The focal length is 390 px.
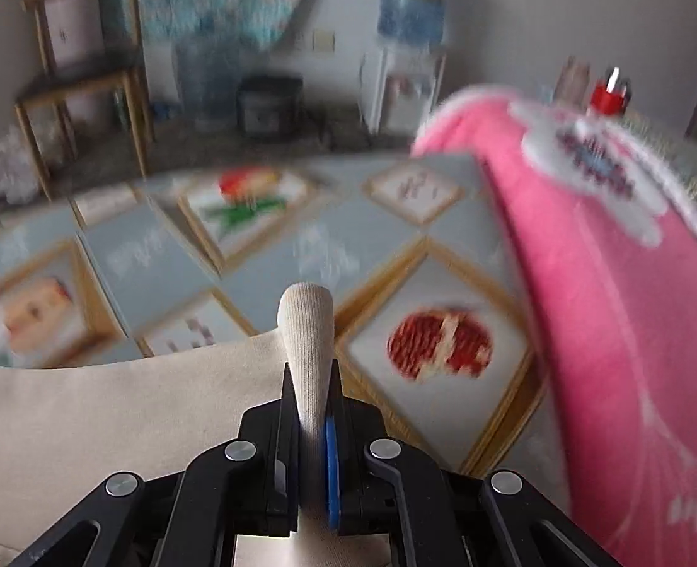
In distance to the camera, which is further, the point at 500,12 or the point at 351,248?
the point at 500,12

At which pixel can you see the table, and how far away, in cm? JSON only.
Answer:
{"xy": [177, 256], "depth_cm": 26.7}

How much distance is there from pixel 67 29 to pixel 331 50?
3.580 ft

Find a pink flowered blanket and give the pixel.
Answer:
(651, 337)

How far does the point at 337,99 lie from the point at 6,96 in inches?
55.30

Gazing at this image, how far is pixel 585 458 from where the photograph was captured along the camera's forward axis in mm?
182

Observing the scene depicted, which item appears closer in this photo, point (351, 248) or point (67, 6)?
point (351, 248)

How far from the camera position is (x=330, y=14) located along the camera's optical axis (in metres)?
1.294

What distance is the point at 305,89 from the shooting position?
4.942ft

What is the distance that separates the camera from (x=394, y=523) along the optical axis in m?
0.066

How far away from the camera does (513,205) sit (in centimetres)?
32.1

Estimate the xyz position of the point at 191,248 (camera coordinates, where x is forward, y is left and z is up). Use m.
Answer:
(0.273, 0.117, 0.026)

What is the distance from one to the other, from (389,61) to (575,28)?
0.982m

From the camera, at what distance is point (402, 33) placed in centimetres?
121.1

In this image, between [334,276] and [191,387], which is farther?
[334,276]

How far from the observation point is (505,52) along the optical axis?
140.4cm

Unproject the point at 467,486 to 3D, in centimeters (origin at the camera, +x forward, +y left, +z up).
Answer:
(7.4, -2.7, -4.4)

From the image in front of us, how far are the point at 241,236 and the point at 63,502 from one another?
0.217 metres

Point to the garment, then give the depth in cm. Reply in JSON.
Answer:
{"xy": [51, 432], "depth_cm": 14.7}

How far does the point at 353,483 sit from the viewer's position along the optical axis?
7.3cm
